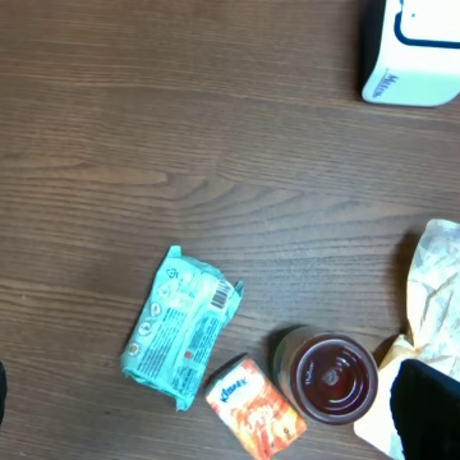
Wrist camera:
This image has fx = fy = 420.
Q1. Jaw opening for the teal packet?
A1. roughly 68 millimetres

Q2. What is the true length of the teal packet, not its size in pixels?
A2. Roughly 114 millimetres at its longest.

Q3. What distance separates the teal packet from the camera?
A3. Depth: 366 millimetres.

